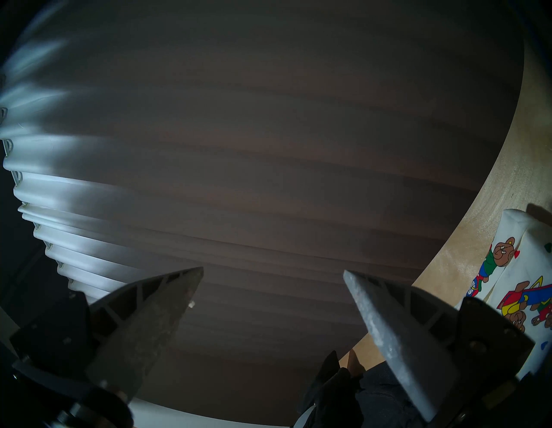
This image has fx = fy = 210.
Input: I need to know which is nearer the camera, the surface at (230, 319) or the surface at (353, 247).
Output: The surface at (353, 247)
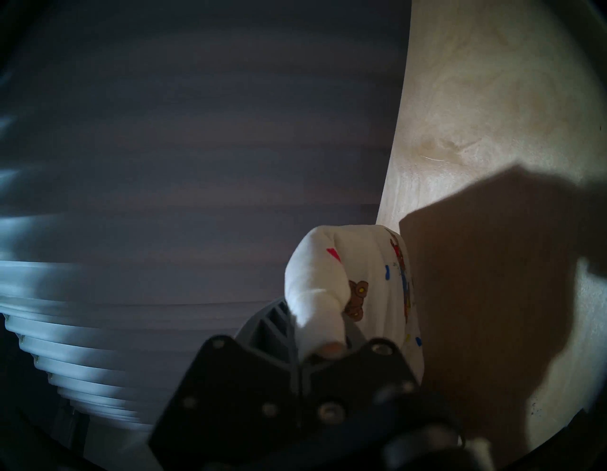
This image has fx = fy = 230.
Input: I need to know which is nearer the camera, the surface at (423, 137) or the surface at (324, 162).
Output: The surface at (423, 137)
